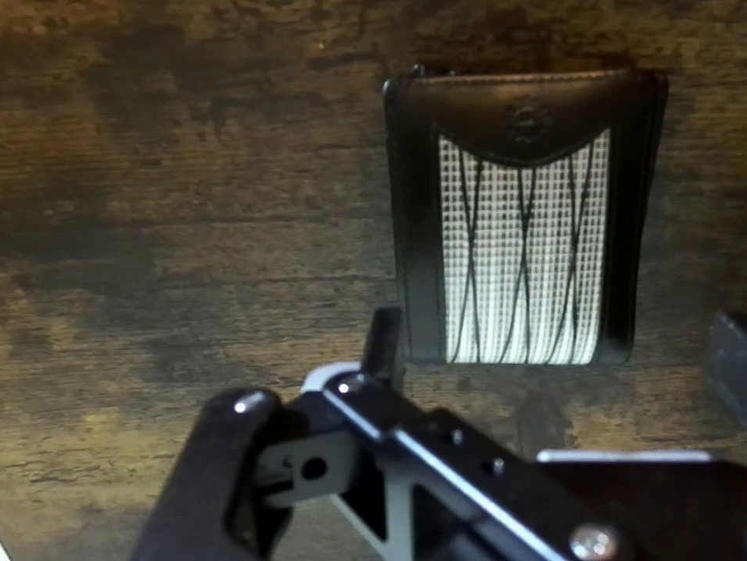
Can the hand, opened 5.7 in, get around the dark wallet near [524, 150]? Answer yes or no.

Yes

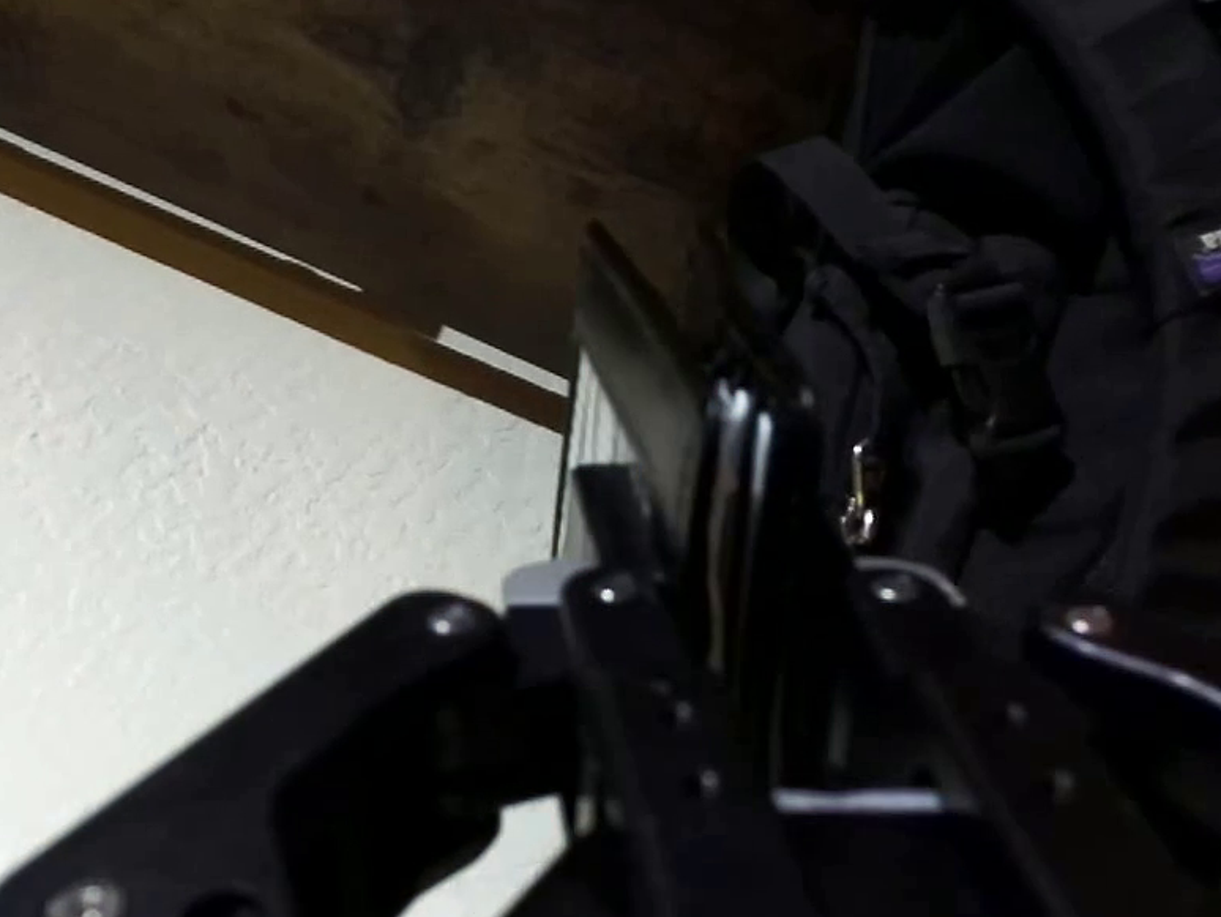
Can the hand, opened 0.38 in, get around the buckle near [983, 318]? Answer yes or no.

No

